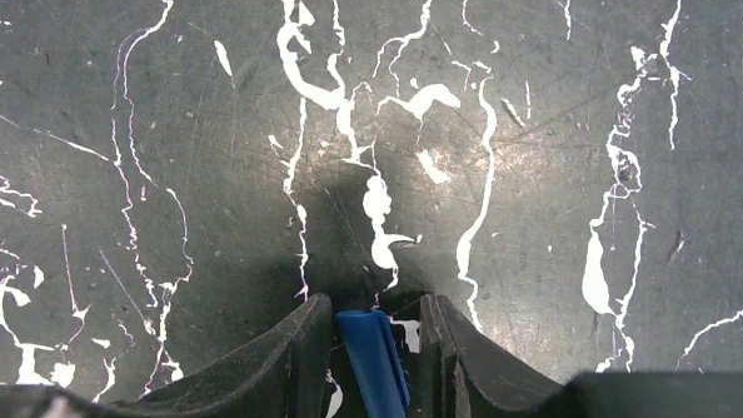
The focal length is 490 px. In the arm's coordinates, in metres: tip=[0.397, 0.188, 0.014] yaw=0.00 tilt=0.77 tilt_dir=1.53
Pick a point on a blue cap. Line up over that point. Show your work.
Blue cap: pixel (365, 331)
Spot straight below the gripper: (374, 302)
Offset right in the image ≈ -0.002 m
Offset up in the image ≈ -0.007 m
Image right, in the arm's axes = (cos(yaw), sin(yaw)) = (cos(0.00), sin(0.00)) = (1.000, 0.000)
Image up, in the arm's axes = (-sin(yaw), cos(yaw)) = (0.000, 1.000)
Move = offset right × image right + offset up × image up = -0.002 × (1.000, 0.000) + (-0.007) × (0.000, 1.000) = (-0.002, -0.007) m
Goal = tip + move = (0.397, 0.188) + (-0.002, -0.007) = (0.395, 0.181) m
Distance to move = √((-0.002)² + (-0.007)²) = 0.007 m
Already lined up (within 0.02 m)? 0.007 < 0.02, so yes
